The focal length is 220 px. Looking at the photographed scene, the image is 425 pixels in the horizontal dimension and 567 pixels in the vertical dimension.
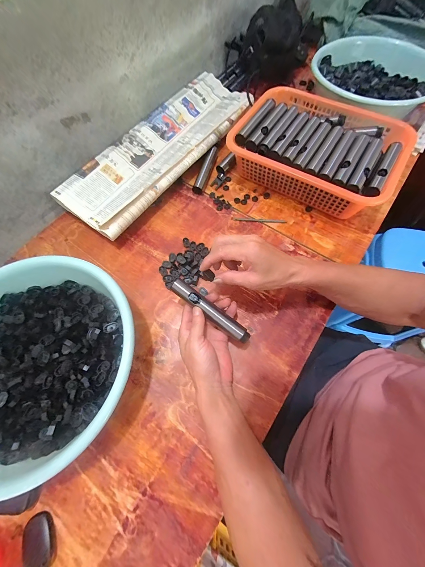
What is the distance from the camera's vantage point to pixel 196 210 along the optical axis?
0.513 m

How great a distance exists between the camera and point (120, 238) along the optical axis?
0.484 metres

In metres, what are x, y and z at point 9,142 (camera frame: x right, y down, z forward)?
(-0.346, -0.240, 0.371)

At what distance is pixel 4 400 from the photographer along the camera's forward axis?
1.032 ft

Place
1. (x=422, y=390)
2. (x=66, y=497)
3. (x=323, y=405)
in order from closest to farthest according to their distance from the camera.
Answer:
(x=422, y=390) < (x=66, y=497) < (x=323, y=405)

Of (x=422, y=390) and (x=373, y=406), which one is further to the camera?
(x=373, y=406)

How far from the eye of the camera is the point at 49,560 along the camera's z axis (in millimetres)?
281

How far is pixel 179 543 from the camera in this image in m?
0.282

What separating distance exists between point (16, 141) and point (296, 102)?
1.991 feet

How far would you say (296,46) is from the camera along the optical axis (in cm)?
64.9

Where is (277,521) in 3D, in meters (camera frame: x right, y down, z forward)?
(0.073, 0.270, 0.246)

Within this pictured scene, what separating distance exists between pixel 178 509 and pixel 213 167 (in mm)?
659

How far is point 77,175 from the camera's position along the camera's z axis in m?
0.474

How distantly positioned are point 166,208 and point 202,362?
37.2 centimetres

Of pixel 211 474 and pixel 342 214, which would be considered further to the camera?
pixel 342 214

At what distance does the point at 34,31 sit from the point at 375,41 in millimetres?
793

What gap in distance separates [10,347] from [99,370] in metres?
0.150

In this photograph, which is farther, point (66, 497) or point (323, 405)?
point (323, 405)

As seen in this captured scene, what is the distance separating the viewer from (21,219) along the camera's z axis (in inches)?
17.68

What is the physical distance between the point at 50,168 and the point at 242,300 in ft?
1.542

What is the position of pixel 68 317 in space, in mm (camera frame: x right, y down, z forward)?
(-240, 57, 364)

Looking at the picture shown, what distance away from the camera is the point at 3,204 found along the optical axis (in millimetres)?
412

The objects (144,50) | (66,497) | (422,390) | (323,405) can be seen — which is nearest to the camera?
(422,390)
